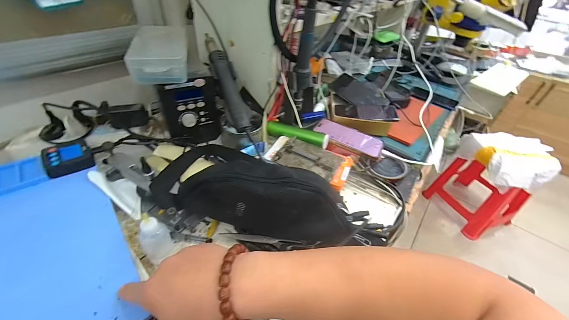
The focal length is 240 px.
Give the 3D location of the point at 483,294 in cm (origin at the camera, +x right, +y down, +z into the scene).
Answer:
(17.3, 11.6, 21.2)

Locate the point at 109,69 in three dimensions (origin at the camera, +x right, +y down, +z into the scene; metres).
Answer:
(-0.425, -0.221, 0.593)

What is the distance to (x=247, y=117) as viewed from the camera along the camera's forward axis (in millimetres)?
502

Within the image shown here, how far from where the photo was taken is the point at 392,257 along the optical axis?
0.801 feet

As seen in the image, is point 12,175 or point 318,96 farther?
point 318,96

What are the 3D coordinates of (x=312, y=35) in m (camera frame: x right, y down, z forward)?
(0.058, -0.261, 0.509)

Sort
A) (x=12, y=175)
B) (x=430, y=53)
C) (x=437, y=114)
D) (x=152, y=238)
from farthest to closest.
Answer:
(x=430, y=53) → (x=437, y=114) → (x=12, y=175) → (x=152, y=238)

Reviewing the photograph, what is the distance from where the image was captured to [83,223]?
565 mm

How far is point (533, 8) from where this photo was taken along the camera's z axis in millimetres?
1171

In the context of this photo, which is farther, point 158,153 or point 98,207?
point 98,207

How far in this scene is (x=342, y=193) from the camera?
49.7cm

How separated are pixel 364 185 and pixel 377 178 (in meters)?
0.03

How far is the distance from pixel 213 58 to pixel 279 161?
25.9cm

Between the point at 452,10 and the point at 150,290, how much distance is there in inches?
48.55

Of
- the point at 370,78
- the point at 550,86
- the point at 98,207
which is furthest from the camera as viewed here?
the point at 550,86

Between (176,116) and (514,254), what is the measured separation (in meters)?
1.78

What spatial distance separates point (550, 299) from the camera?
1162 mm

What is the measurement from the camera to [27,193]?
1.439ft

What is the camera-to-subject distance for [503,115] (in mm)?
1995

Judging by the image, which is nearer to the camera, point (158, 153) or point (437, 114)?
point (158, 153)

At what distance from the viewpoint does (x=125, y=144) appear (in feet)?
1.56

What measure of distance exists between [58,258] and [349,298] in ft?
2.00

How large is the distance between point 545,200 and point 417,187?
183.3 centimetres
